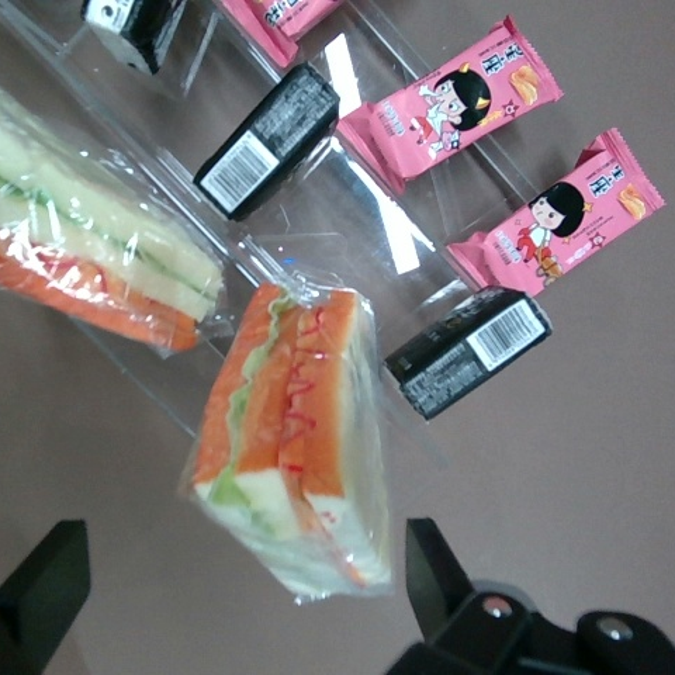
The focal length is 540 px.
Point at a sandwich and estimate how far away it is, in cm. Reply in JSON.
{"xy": [287, 438], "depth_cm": 15.6}
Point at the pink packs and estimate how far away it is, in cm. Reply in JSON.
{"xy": [468, 106], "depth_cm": 30.8}
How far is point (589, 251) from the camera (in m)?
0.322
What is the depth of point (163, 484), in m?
0.414
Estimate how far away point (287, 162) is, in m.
0.244
